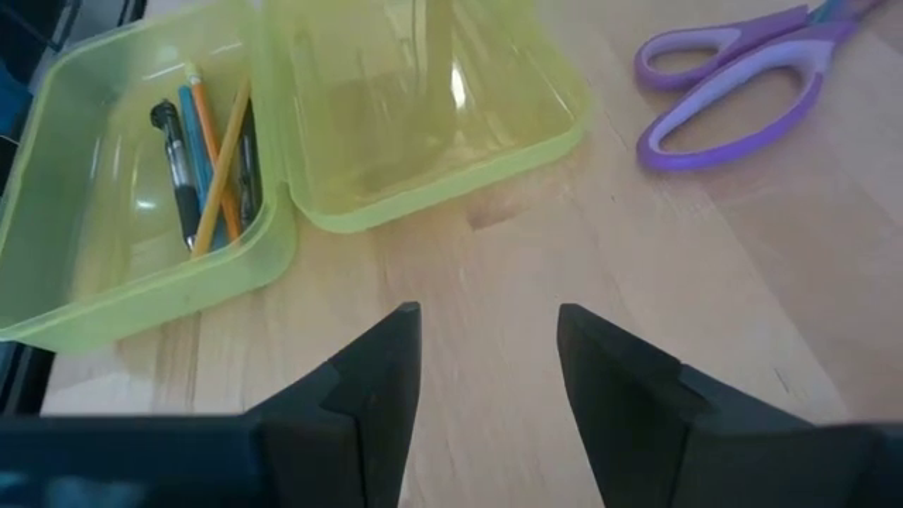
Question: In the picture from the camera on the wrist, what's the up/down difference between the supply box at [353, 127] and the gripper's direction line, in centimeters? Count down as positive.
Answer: -3.2

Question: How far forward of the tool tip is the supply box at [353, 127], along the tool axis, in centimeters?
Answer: 16.7

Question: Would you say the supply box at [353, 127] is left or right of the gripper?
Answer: left

